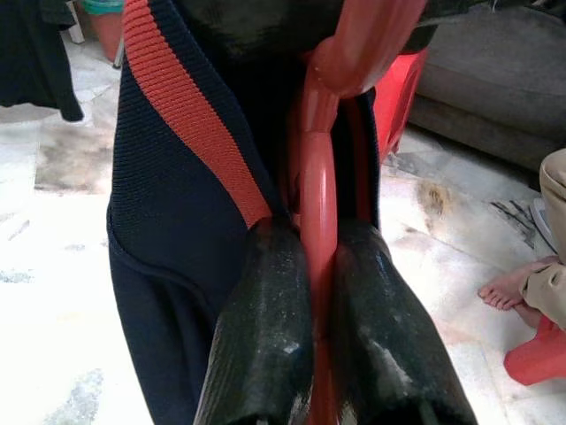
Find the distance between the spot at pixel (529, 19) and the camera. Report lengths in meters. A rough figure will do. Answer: 1.06 m.
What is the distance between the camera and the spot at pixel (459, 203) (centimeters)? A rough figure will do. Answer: 123 cm or so.
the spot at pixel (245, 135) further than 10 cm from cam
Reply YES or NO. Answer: NO.
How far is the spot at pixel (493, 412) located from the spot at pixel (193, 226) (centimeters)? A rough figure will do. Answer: Close to 96 cm.
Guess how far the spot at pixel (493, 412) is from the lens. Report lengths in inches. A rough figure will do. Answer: 32 in, roughly.
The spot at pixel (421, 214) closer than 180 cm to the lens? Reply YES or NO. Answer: YES.
